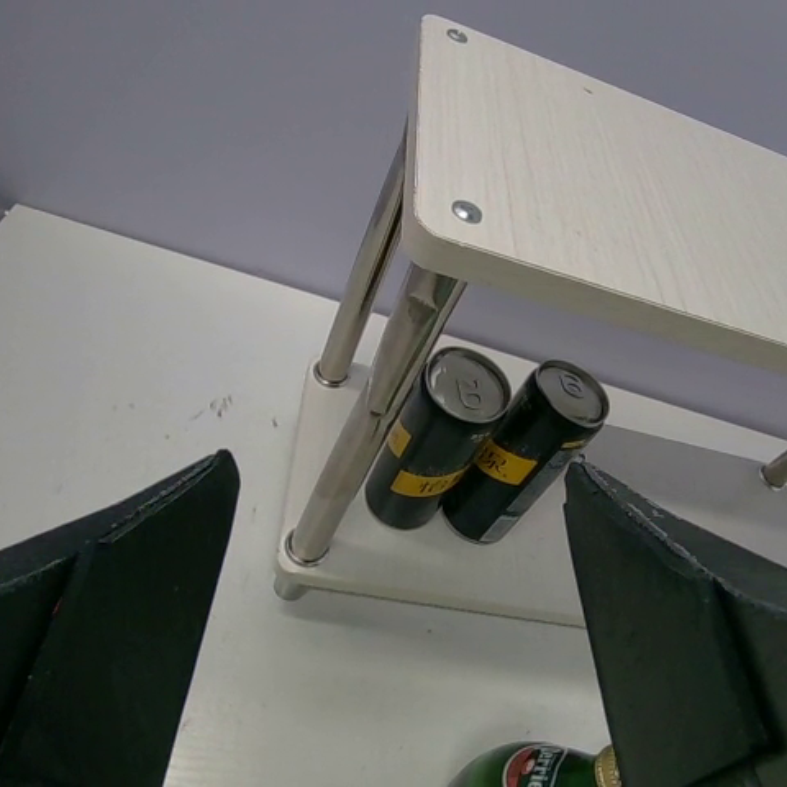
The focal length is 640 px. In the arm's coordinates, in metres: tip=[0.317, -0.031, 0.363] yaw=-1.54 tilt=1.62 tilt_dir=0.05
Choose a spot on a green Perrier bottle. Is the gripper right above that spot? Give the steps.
Green Perrier bottle: pixel (515, 763)
Going straight down, the gripper lands at: (217, 781)
Offset right in the picture ~ 0.153 m
Offset up in the picture ~ 0.003 m
Picture right, in the arm's axes = (cos(yaw), sin(yaw)) = (cos(-1.54), sin(-1.54)) = (0.031, -1.000)
Picture up, in the arm's axes = (-sin(yaw), cos(yaw)) = (1.000, 0.031)
Move = offset right * picture right + offset up * picture up = 0.153 * (0.031, -1.000) + 0.003 * (1.000, 0.031) = (0.008, -0.153) m
New position = tip + move = (0.317, -0.031) + (0.008, -0.153) = (0.325, -0.184) m
Length of the move = sqrt(0.008**2 + (-0.153)**2) = 0.153 m
Lined up (within 0.02 m)? 0.153 >= 0.02, so no
